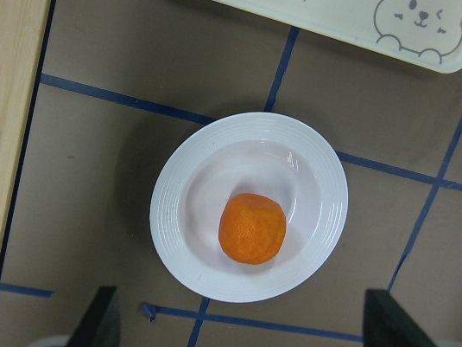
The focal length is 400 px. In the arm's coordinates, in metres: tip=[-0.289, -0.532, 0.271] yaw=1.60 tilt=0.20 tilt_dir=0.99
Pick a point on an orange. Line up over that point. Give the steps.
Orange: at (251, 232)
Going straight down, the gripper lands at: (178, 159)
Gap right in the picture ≈ 0.068 m
Gap up in the picture ≈ -0.072 m
Picture right, in the arm's axes = (cos(yaw), sin(yaw)) = (cos(1.60), sin(1.60)) = (-0.029, 1.000)
Picture up, in the arm's axes = (-sin(yaw), cos(yaw)) = (-1.000, -0.029)
Move = gap right * picture right + gap up * picture up = 0.068 * (-0.029, 1.000) + (-0.072) * (-1.000, -0.029) = (0.070, 0.070) m
Goal = tip + move = (-0.289, -0.532) + (0.070, 0.070) = (-0.219, -0.462) m
Distance to move = sqrt(0.070^2 + 0.070^2) = 0.099 m
Lined up before the move (within 0.02 m)? 0.099 >= 0.02, so no
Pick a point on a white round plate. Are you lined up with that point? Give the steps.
White round plate: at (270, 156)
Going straight down, the gripper lands at: (178, 159)
Gap right in the picture ≈ 0.103 m
Gap up in the picture ≈ -0.006 m
Picture right, in the arm's axes = (cos(yaw), sin(yaw)) = (cos(1.60), sin(1.60)) = (-0.029, 1.000)
Picture up, in the arm's axes = (-sin(yaw), cos(yaw)) = (-1.000, -0.029)
Move = gap right * picture right + gap up * picture up = 0.103 * (-0.029, 1.000) + (-0.006) * (-1.000, -0.029) = (0.003, 0.103) m
Goal = tip + move = (-0.289, -0.532) + (0.003, 0.103) = (-0.286, -0.429) m
Distance to move = sqrt(0.003^2 + 0.103^2) = 0.103 m
Lined up (within 0.02 m)? 0.103 >= 0.02, so no
